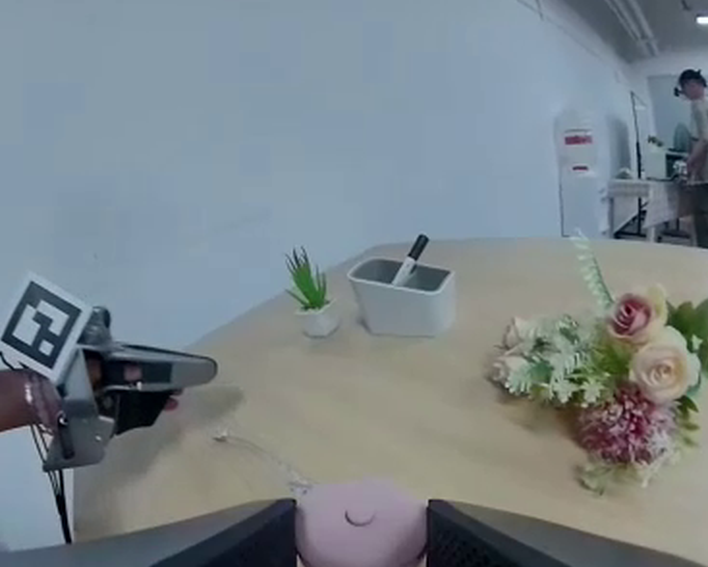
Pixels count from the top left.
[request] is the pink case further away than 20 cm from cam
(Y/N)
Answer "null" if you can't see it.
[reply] N.
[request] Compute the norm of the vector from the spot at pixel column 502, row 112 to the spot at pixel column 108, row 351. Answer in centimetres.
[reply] 200.5 cm.
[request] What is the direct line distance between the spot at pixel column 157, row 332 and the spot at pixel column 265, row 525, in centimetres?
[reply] 89.2 cm.
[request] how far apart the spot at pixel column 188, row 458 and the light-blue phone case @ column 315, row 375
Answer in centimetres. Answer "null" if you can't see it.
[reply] null
